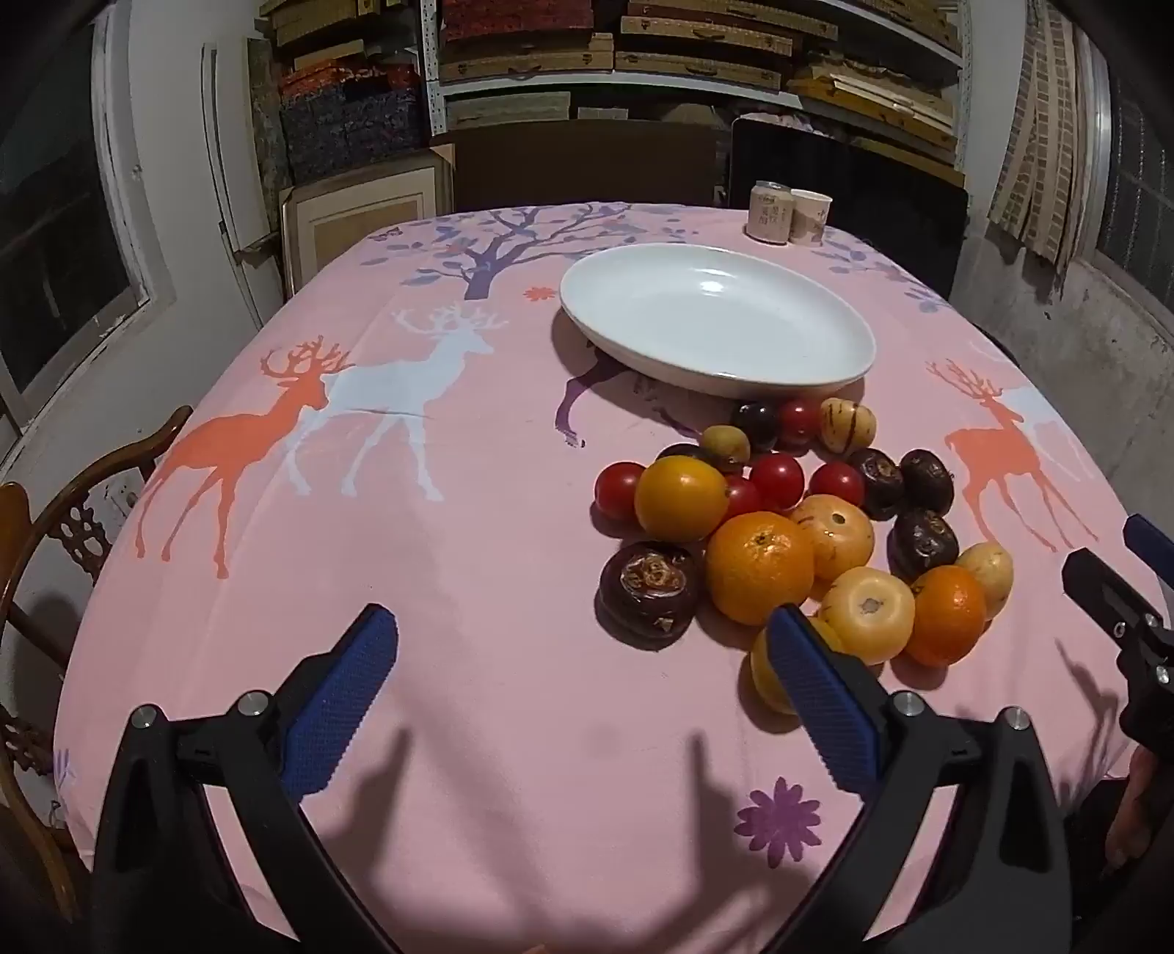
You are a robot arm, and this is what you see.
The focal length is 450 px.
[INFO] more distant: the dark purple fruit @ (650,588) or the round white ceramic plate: round white ceramic plate
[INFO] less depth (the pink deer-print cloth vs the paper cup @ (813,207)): pink deer-print cloth
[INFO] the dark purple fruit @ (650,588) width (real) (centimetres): 4.1
